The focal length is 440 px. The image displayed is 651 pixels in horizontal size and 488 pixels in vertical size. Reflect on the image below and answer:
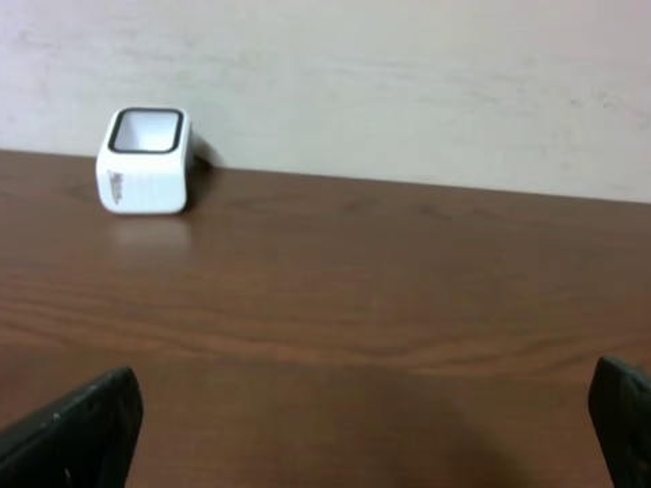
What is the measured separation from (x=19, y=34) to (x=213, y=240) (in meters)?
0.372

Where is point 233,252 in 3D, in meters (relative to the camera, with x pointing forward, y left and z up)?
(0.440, 0.088, -0.009)

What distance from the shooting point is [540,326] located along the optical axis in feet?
1.174

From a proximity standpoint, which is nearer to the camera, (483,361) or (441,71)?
(483,361)

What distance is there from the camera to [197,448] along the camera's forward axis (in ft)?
0.857

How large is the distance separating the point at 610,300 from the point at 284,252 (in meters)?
0.316

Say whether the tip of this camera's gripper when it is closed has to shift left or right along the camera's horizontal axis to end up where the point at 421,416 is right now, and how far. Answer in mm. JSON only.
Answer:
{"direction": "right", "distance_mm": 55}

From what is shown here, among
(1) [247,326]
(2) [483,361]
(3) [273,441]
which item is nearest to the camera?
(3) [273,441]

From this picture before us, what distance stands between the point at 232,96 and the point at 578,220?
467mm

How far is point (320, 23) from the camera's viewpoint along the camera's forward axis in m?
0.520

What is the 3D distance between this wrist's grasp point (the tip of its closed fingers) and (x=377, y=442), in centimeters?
19.2

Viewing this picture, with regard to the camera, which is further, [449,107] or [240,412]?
[449,107]

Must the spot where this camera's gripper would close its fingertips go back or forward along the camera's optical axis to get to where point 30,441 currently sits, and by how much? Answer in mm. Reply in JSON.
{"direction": "back", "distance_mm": 28}

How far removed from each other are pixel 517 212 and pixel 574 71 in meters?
0.187

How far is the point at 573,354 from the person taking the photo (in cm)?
33.1

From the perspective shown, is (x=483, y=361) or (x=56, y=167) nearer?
(x=483, y=361)

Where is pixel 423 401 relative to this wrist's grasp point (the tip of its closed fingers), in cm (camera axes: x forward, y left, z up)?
(19.6, -5.9, -7.1)

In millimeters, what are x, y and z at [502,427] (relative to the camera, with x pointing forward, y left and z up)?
(273, -114, -118)

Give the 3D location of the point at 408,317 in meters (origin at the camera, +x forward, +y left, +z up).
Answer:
(0.362, -0.070, -0.061)

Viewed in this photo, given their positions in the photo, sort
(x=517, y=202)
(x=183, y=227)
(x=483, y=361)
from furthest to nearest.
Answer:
1. (x=517, y=202)
2. (x=183, y=227)
3. (x=483, y=361)

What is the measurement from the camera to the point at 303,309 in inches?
14.54

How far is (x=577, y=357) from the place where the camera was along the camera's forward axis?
328 millimetres

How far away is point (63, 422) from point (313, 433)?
8.60 inches

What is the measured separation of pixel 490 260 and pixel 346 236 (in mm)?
153

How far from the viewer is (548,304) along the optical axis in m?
0.384

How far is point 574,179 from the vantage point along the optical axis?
1.918 feet

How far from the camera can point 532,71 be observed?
0.522 metres
